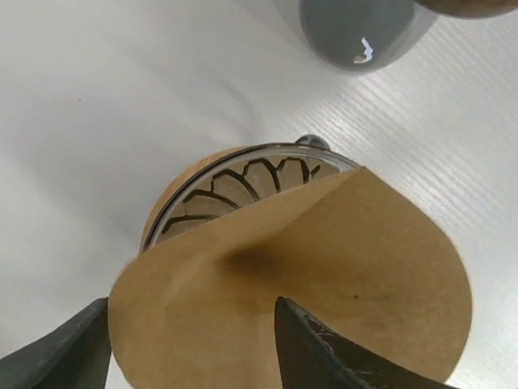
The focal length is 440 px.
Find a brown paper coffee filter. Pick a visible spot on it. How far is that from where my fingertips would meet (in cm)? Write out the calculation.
Where the fingertips would meet: at (192, 307), depth ≈ 14.9 cm
Brown paper coffee filter: at (341, 243), depth ≈ 15.8 cm
Forward = object depth - fingertip depth = 15.8 - 14.9 = 0.9 cm
Right of the fingertips ≈ 5.3 cm
Down from the fingertips ≈ -2.2 cm
Straight-line distance = √(forward² + right² + down²) = √(0.9² + 5.3² + (-2.2)²) = 5.8 cm
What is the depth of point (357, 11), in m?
0.303
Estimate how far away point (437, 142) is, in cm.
32.2
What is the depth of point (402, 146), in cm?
32.2
